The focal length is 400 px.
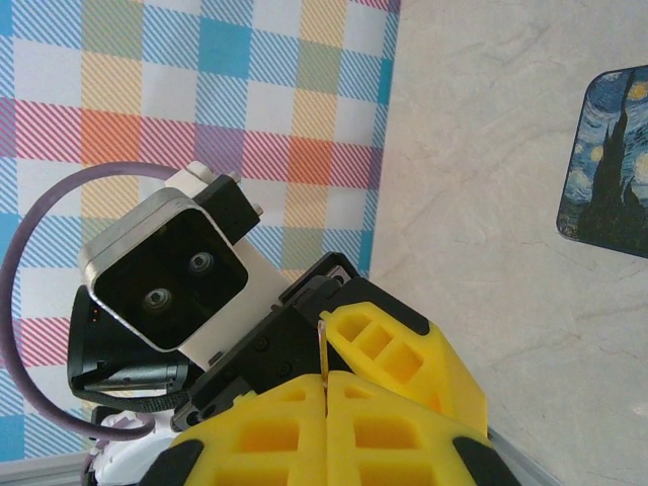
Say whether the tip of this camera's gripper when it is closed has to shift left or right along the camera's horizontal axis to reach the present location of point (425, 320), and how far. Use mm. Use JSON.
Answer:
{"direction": "right", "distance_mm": 32}

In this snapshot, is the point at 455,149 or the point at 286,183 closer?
the point at 455,149

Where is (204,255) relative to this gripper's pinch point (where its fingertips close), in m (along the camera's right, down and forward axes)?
(-0.042, -0.031, 0.046)

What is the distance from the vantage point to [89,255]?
12.7 cm

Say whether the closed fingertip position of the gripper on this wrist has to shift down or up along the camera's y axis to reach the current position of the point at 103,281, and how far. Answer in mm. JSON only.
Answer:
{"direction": "up", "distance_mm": 23}

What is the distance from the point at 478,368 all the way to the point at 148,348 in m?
0.434

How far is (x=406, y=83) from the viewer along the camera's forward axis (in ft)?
2.232

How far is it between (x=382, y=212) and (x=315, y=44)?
337mm

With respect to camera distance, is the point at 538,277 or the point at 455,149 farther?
the point at 455,149

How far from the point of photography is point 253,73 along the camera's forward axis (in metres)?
0.709

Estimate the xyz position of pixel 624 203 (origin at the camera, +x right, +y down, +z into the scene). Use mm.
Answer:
(218, -30, 282)

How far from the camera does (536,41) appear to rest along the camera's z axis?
1.443 ft

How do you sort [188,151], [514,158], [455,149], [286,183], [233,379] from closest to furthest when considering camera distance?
[233,379] < [514,158] < [455,149] < [188,151] < [286,183]

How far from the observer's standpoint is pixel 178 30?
65.4 centimetres

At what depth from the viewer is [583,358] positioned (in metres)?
0.381

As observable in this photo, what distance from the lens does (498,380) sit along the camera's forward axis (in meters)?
0.477

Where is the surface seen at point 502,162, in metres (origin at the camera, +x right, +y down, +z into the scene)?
(0.223, -0.099, 0.480)

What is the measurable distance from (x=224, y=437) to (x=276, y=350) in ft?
0.308

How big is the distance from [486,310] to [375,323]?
41.7 cm

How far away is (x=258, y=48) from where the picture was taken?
70.4cm

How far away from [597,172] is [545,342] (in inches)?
7.95

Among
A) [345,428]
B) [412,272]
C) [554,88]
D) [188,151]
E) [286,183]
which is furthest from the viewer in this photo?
[286,183]

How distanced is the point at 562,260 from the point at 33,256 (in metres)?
0.753

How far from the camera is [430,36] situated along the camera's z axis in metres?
0.619

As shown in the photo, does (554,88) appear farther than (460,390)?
Yes

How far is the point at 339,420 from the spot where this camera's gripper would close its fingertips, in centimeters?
2.4

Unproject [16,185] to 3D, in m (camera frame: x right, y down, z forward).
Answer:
(-0.474, -0.092, 0.617)
